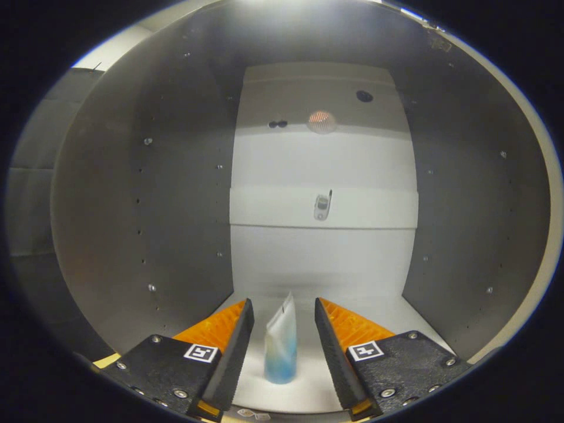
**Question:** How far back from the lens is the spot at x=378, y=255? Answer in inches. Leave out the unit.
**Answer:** 11.8

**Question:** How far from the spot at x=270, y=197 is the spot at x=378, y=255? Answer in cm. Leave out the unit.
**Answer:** 22.2

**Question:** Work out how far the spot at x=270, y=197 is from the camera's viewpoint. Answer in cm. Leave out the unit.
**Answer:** 32.5

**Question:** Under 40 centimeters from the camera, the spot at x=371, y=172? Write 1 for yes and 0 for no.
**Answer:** 1

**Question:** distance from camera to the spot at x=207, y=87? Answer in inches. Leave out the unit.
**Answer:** 8.4

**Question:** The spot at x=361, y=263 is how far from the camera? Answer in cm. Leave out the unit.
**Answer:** 30.5

